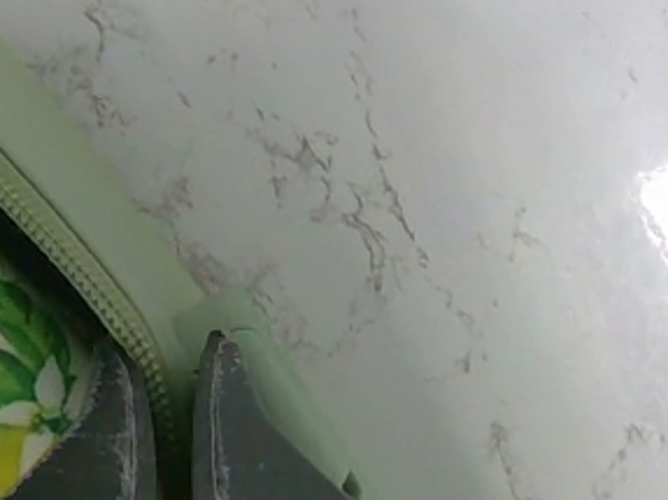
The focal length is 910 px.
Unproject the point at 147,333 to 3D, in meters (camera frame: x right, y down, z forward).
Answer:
(-0.026, 0.012, 0.123)

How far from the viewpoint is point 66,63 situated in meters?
0.243

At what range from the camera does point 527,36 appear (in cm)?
21.6

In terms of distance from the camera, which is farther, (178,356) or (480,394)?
(480,394)

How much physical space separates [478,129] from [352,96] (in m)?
0.031

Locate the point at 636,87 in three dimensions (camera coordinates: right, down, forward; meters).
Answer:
(0.066, -0.036, 0.214)

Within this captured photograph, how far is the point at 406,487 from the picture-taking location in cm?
24.5

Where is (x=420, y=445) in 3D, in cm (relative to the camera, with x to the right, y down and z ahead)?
(2.2, 5.1, 24.2)

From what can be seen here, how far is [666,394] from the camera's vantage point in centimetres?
22.6

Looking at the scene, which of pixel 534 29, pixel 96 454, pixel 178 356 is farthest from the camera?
pixel 534 29

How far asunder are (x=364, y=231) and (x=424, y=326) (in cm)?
2.8

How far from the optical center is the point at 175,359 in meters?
0.130

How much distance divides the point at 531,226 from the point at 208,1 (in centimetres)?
9.8

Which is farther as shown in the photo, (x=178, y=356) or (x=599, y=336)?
(x=599, y=336)

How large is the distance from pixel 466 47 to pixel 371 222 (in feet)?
0.157

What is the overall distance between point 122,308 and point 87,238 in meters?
0.011

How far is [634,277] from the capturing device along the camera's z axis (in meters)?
0.222

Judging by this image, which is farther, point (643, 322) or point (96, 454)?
point (643, 322)

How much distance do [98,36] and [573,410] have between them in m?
0.155

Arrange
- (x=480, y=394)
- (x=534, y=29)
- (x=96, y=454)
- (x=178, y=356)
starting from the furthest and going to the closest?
1. (x=480, y=394)
2. (x=534, y=29)
3. (x=178, y=356)
4. (x=96, y=454)

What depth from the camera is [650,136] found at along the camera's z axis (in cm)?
21.5

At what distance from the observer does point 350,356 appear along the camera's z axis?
242 mm

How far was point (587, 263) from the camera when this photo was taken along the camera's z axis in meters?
0.224
